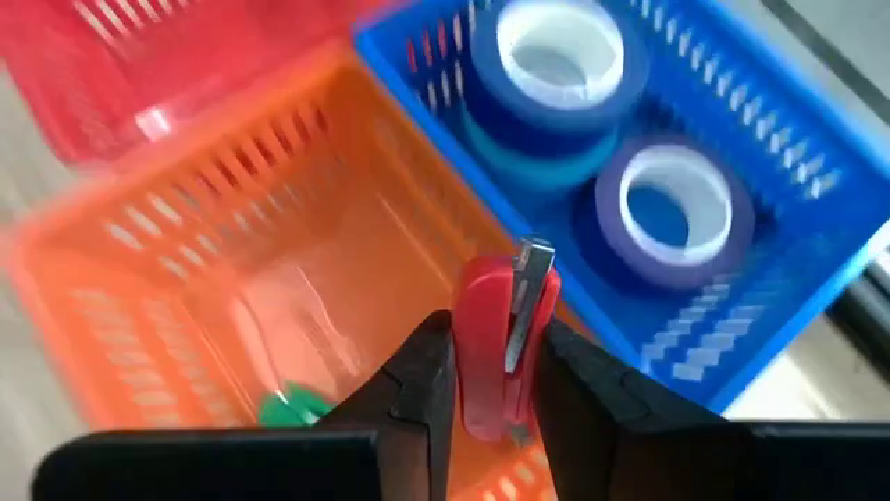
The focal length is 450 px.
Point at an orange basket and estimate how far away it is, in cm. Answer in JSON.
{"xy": [242, 269], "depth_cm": 17.3}
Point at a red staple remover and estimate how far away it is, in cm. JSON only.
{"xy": [508, 291], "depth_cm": 8.6}
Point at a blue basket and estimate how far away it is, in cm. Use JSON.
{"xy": [727, 95], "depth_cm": 16.5}
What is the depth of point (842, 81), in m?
0.222
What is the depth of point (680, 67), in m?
0.174
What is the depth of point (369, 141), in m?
0.165
